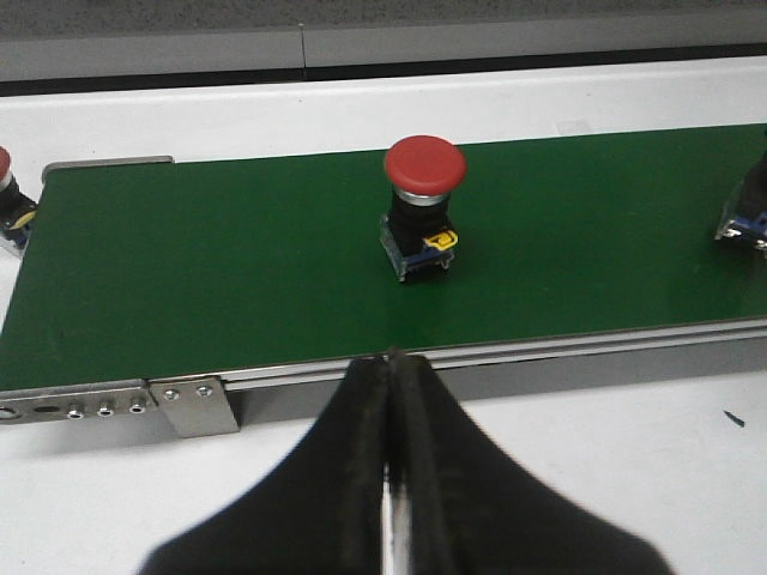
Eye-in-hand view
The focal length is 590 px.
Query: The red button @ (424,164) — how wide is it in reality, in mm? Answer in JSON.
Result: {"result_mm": 37}
